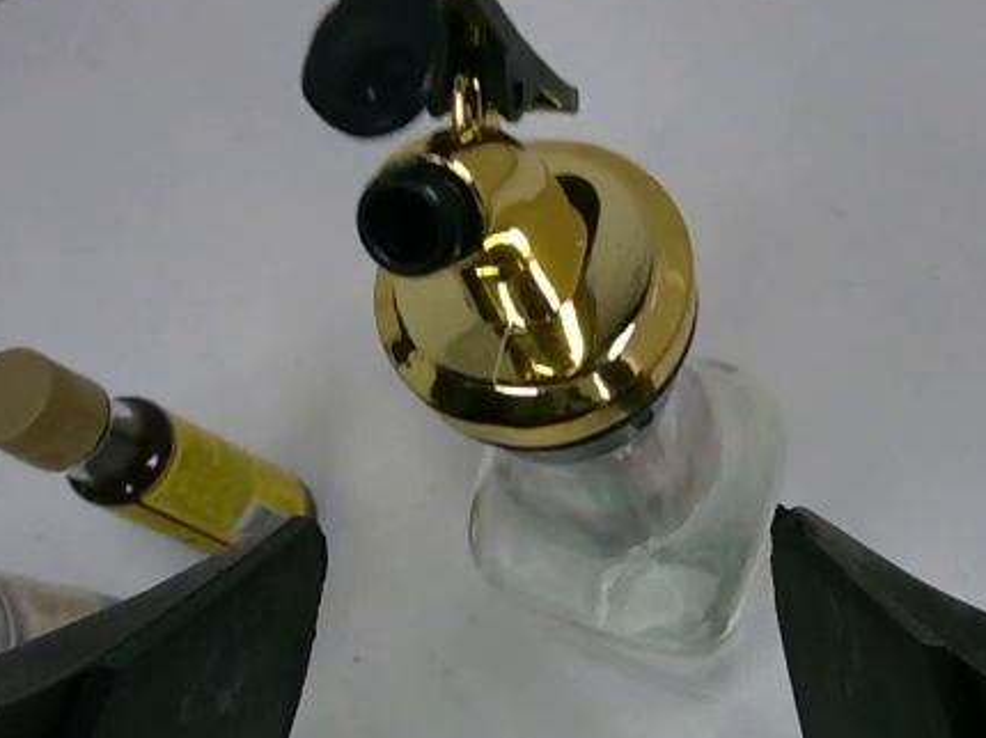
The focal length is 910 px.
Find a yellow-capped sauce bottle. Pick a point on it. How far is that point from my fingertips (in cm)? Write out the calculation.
Where the fingertips would meet: at (545, 532), depth ≈ 14.9 cm
Yellow-capped sauce bottle: at (138, 459), depth ≈ 27.5 cm
Ahead = object depth - fingertip depth = 27.5 - 14.9 = 12.6 cm
Right of the fingertips ≈ -12.9 cm
Down from the fingertips ≈ -0.6 cm
Total distance = √(ahead² + right² + down²) = √(12.6² + (-12.9)² + (-0.6)²) = 18.0 cm
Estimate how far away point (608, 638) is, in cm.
33.7
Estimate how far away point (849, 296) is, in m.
0.37
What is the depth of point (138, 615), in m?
0.10
